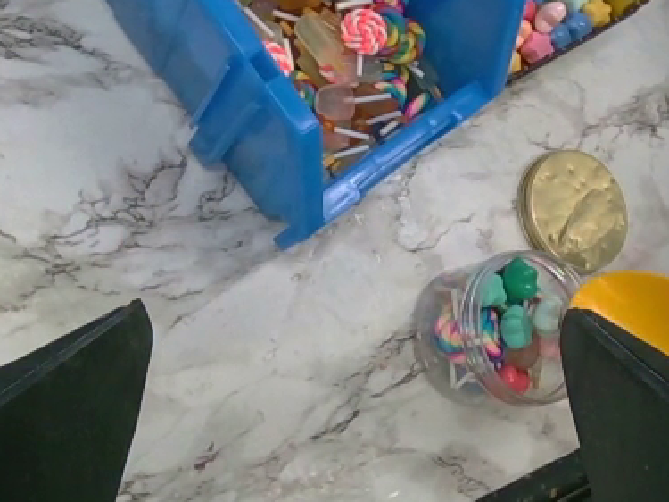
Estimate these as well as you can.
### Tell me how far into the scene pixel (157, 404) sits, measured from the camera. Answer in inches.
It's roughly 13.5 inches from the lens.

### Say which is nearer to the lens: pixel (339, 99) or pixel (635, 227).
pixel (339, 99)

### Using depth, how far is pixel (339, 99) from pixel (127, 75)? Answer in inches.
About 4.3 inches, straight-line.

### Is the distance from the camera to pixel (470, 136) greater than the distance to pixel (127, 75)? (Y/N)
Y.

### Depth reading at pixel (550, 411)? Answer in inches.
16.8 inches from the camera.

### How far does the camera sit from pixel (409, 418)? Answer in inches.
Close to 15.4 inches.

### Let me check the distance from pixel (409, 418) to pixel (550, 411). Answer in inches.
Close to 3.9 inches.

